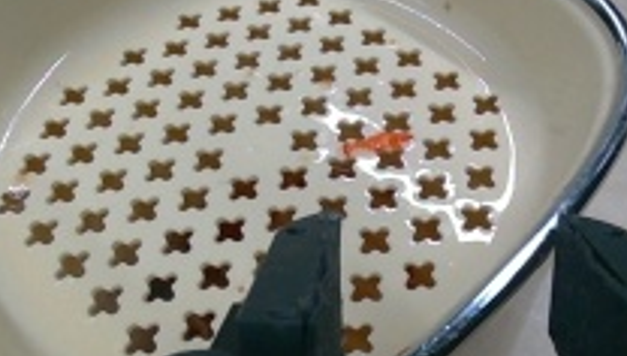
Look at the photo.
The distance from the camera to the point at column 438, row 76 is 16.8 cm.
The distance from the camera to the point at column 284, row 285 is 7.9 cm.
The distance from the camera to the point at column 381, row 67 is 17.0 cm.
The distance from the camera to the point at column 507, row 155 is 14.8 cm.
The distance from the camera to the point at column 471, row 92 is 16.3 cm.
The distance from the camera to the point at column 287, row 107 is 16.8 cm.
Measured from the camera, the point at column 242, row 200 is 15.0 cm away.
